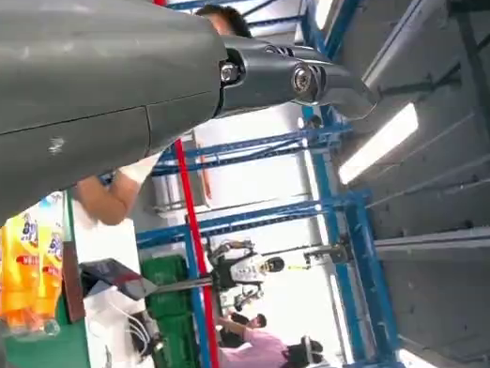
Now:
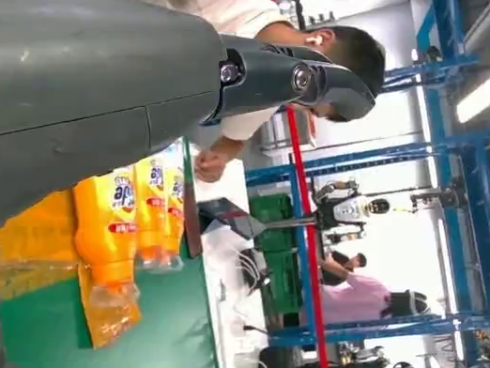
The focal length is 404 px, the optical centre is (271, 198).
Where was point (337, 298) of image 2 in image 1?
[236, 360]
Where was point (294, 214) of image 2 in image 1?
[189, 276]
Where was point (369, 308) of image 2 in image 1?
[268, 367]
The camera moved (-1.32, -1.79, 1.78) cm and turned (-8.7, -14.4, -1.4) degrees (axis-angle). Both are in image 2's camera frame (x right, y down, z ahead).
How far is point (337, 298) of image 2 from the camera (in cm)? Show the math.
Same point in image 1: (236, 360)
Lens distortion: small
With the camera's turn undone = (236, 360) rotated by (8.7, 14.4, 1.4) degrees = (335, 294)
Parallax in y = 294 - 298 = -4 px, too small to triangulate
Depth by eye ≈ 243.4 cm
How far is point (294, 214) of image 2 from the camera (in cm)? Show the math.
Same point in image 1: (189, 276)
Lens distortion: small
With the camera's turn undone = (189, 276) rotated by (8.7, 14.4, 1.4) degrees = (291, 212)
Parallax in x = 291 - 294 = -3 px, too small to triangulate
Depth by eye ≈ 229.0 cm
